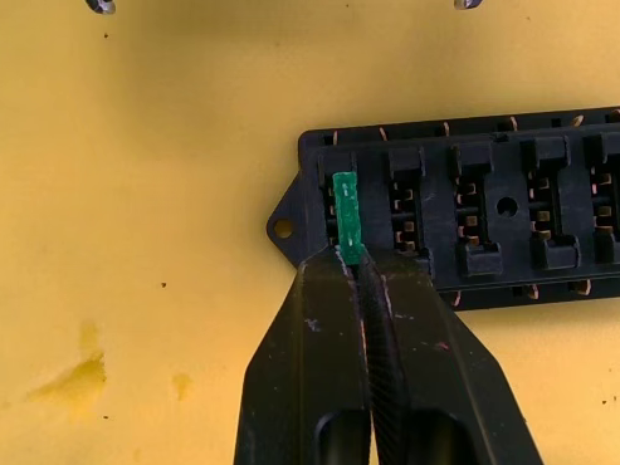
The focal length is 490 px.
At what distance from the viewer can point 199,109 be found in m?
0.131

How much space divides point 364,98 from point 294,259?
0.159 ft

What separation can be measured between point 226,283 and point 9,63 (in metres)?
0.083

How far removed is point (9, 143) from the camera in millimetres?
128

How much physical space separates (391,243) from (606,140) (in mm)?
55

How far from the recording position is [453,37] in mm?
135

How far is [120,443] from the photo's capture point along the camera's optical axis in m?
0.128

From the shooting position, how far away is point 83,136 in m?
0.129

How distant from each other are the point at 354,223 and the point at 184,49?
0.070 meters

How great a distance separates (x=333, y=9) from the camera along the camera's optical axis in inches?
5.31

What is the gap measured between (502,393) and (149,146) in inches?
4.15

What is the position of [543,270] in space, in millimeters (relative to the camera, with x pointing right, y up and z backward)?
(56, -9, -115)

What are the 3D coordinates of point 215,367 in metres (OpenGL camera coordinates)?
(-0.025, -0.036, -0.129)

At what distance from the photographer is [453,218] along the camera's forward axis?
115 millimetres

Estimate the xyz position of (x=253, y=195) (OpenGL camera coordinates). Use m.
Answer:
(-0.015, 0.010, -0.130)

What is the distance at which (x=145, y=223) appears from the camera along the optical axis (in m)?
0.129

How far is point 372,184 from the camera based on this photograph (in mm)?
114

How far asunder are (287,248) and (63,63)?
0.258ft
